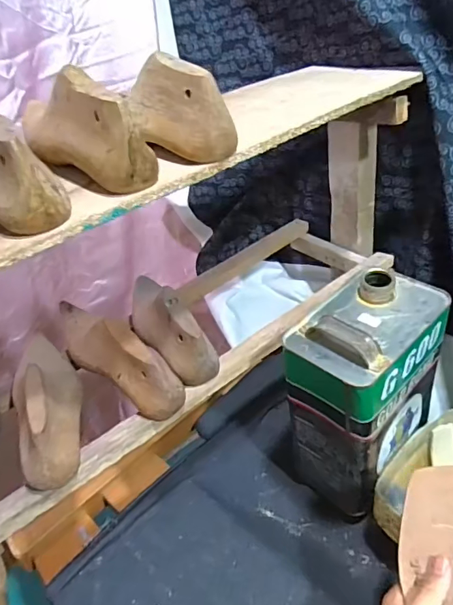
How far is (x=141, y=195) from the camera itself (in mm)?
382

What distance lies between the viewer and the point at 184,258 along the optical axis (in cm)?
104.6

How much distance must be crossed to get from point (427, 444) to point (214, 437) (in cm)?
28.1

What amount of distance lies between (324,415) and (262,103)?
361 mm

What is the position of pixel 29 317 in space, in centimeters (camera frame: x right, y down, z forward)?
(-35.4, 2.8, 83.8)

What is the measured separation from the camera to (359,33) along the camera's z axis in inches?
24.69

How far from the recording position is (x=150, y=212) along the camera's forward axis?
3.269 ft

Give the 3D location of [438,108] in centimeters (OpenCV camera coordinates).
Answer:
(25.6, -23.3, 56.1)

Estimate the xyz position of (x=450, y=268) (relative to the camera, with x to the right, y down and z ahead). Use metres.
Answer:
(0.315, -0.047, 0.655)

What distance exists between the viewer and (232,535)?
56.4 centimetres

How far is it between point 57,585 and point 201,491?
7.67 inches

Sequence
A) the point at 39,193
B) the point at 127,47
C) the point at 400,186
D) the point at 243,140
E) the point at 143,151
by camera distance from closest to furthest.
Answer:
the point at 39,193, the point at 143,151, the point at 243,140, the point at 400,186, the point at 127,47

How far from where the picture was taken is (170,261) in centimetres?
104.2

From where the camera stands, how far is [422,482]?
405mm

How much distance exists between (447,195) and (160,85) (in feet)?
1.286

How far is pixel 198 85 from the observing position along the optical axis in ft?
1.284

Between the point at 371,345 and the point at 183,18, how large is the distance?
69.8cm

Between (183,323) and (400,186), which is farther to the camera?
(400,186)

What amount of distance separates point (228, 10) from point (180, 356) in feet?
1.979

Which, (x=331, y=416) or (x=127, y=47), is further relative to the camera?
(x=127, y=47)

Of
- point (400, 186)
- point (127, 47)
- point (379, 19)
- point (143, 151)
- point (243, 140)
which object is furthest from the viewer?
point (127, 47)

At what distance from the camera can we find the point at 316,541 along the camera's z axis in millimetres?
573

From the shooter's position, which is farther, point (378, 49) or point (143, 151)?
point (378, 49)
